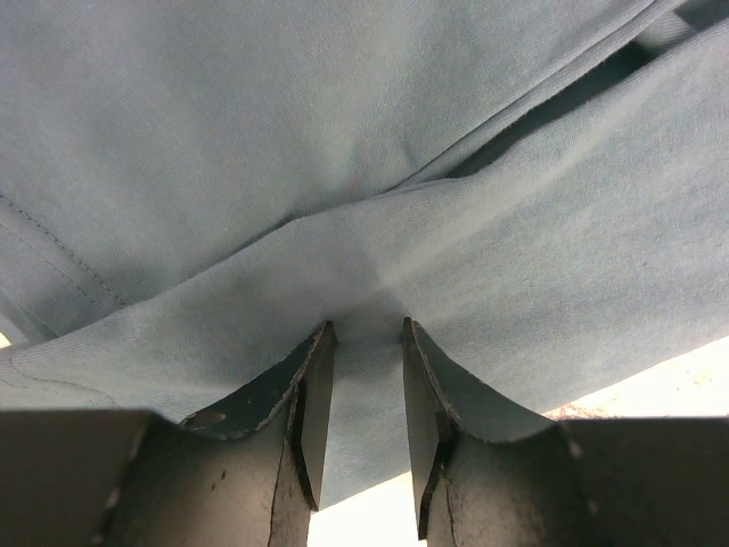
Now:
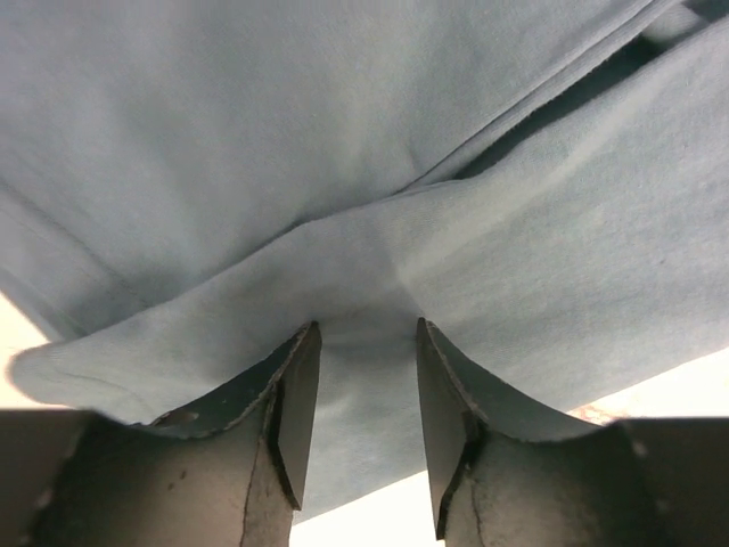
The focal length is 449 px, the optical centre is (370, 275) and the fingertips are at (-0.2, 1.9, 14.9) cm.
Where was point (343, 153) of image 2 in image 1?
[338, 146]
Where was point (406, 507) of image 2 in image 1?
[389, 509]
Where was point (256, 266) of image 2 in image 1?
[245, 262]
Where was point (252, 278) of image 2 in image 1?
[240, 276]
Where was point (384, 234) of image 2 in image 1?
[377, 232]
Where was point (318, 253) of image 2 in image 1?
[309, 250]
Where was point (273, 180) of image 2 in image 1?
[265, 172]
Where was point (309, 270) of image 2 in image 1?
[299, 268]
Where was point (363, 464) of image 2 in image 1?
[346, 466]
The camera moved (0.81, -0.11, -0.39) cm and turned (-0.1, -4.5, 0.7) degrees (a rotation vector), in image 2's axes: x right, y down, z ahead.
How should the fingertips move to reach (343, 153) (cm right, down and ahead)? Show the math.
Match in image 1: (338, 146)
Lens distortion: small
With the camera's turn undone = (338, 146) rotated by (0.1, 4.5, -0.7) degrees = (372, 146)
Shift in x = 372 - 343 = 29 px
Pixels from centre = 372 - 370 = 2 px
Depth = (focal length * move right - pixels from centre * move ahead) / shift = (449 * 0.81 - 2 * (-0.39)) / 29 = (363.69 - (-0.78)) / 29 = 364.47 / 29 = 12.6 cm
Right of the camera = (x - centre x) * depth / focal length = (343 - 370) * 12.6 / 449 = -0.8 cm
Down from the camera = (y - centre y) * depth / focal length = (153 - 275) * 12.6 / 449 = -3.4 cm
Offset = (right, down, depth) - fingertips = (-0.8, -3.4, 12.6) - (-0.2, 1.9, 14.9) = (-0.6, -5.3, -2.3) cm
Between the fingers? no
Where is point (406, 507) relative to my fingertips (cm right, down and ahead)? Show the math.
Match in image 1: (389, 509)
Lens distortion: small
With the camera's turn undone = (389, 509) rotated by (0.1, 4.5, -0.7) degrees = (427, 509)
Shift in x = 427 - 406 = 21 px
Pixels from centre = 427 - 370 = 57 px
Depth = (focal length * move right - pixels from centre * move ahead) / shift = (449 * 0.81 - 57 * (-0.39)) / 21 = (363.69 - (-22.23)) / 21 = 385.92 / 21 = 18.4 cm
Right of the camera = (x - centre x) * depth / focal length = (406 - 370) * 18.4 / 449 = 1.5 cm
Down from the camera = (y - centre y) * depth / focal length = (507 - 275) * 18.4 / 449 = 9.5 cm
Offset = (right, down, depth) - fingertips = (1.5, 9.5, 18.4) - (-0.2, 1.9, 14.9) = (1.7, 7.6, 3.5) cm
Between the fingers? no
